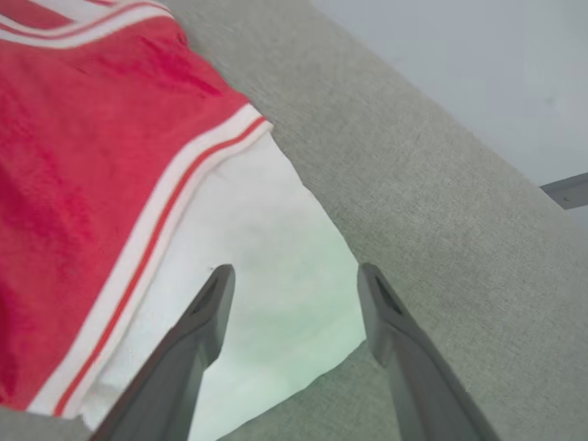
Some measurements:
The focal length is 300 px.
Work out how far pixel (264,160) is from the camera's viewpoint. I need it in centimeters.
18.3 cm

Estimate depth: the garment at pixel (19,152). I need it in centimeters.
14.5 cm

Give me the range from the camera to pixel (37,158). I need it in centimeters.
14.8 cm

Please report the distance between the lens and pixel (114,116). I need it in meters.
0.168 m

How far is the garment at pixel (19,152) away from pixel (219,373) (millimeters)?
150 mm

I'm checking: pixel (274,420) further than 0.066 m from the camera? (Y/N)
Y

